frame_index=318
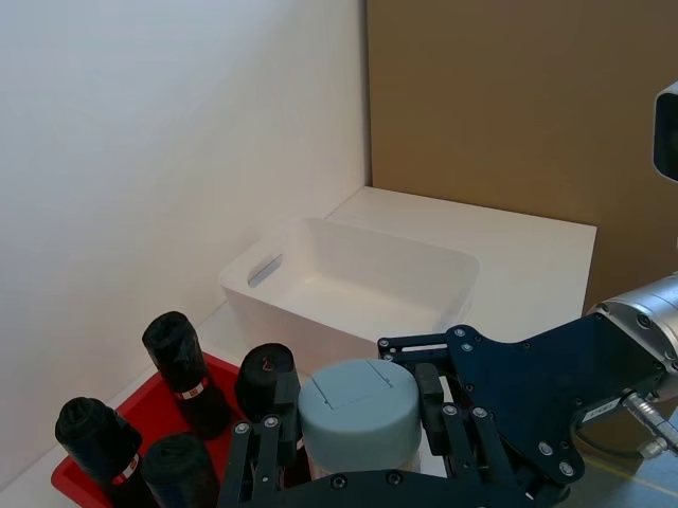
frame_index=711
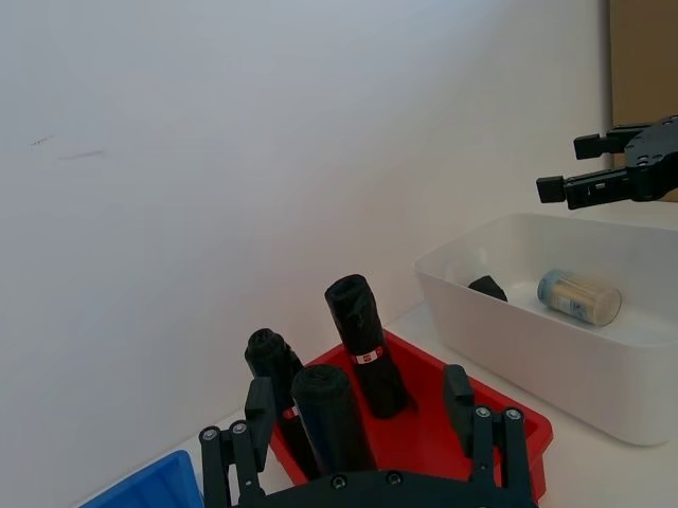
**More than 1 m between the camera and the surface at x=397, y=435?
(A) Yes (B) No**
B

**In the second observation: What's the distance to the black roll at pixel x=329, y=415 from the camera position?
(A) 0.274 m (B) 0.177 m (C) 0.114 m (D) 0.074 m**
A

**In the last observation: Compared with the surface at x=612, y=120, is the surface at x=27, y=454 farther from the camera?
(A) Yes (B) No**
B

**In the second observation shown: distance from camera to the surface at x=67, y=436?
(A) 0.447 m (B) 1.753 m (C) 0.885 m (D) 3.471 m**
A

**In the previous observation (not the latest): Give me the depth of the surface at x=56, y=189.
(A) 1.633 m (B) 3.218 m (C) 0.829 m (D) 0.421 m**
D

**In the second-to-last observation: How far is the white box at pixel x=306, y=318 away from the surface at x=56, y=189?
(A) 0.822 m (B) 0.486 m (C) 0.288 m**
C

